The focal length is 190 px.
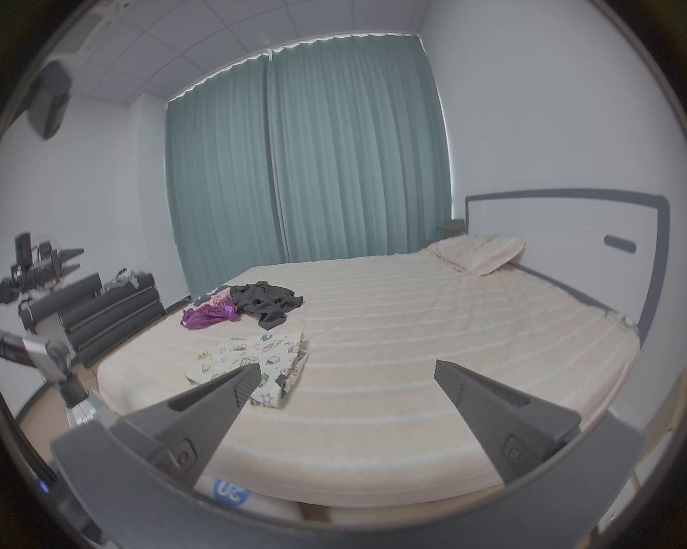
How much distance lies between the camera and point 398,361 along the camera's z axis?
16.28 inches

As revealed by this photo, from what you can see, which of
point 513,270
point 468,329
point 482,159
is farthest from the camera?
point 482,159

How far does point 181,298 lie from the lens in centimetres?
196.9

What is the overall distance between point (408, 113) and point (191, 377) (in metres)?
2.316

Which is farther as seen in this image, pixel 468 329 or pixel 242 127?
pixel 242 127

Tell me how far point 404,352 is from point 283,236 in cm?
168.4

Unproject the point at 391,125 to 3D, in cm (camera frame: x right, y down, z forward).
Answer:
(45.9, -141.4, 143.1)

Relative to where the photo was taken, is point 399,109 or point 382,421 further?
point 399,109

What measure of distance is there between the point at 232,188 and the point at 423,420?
7.512 feet

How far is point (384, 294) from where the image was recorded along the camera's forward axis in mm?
794

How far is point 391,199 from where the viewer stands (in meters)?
1.667

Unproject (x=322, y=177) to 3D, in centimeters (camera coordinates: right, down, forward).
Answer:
(-19.8, -93.1, 163.4)

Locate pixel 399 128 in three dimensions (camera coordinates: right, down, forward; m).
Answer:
(0.542, -1.399, 1.443)

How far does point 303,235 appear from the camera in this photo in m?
1.819

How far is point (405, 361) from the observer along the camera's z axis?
40.9cm

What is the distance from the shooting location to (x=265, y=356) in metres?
0.418

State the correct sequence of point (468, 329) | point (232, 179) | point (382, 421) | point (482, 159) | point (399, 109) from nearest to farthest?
1. point (382, 421)
2. point (468, 329)
3. point (482, 159)
4. point (399, 109)
5. point (232, 179)

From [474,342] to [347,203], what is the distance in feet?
5.175

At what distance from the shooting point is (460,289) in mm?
724

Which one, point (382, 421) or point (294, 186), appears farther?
point (294, 186)

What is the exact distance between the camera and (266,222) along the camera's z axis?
1.791 meters

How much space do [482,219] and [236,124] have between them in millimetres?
2501

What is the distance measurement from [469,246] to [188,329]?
61.45 inches
